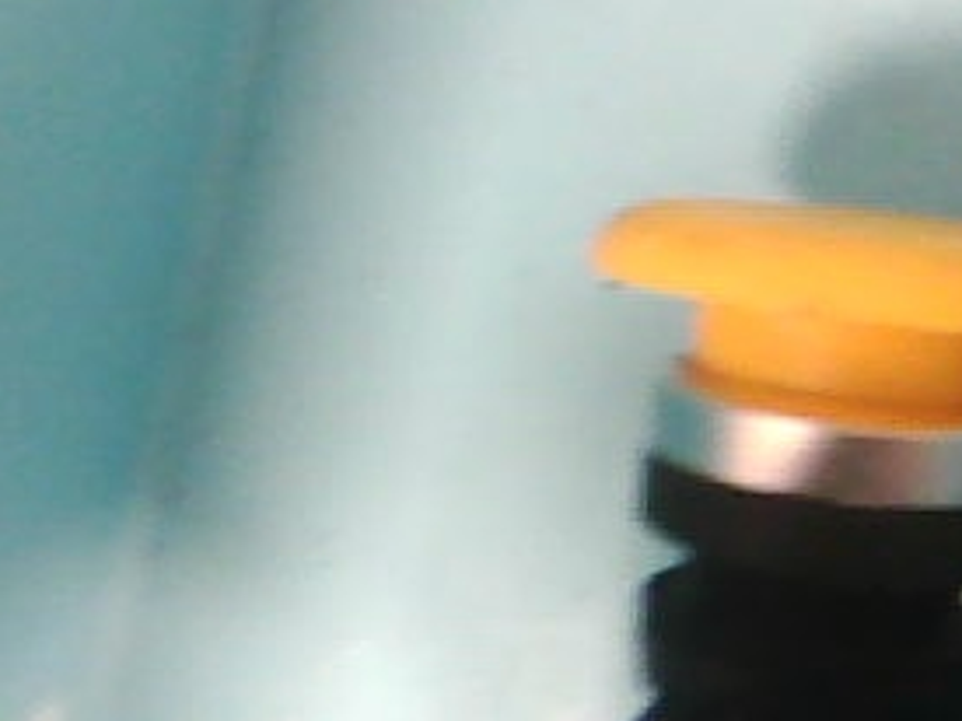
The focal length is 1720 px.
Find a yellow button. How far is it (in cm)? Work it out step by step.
Location: (837, 313)
Edges: (854, 416), (871, 211)
Apparent span = sqrt((871 - 854)^2 + (416 - 211)^2) = 206 px
Real span ≈ 1.6 cm
Distance from the camera = focal length * real span / apparent span = 1720 * 1.6 / 206 = 13.4 cm
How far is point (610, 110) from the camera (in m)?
0.169
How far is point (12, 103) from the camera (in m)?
0.144
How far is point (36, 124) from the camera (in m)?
0.147
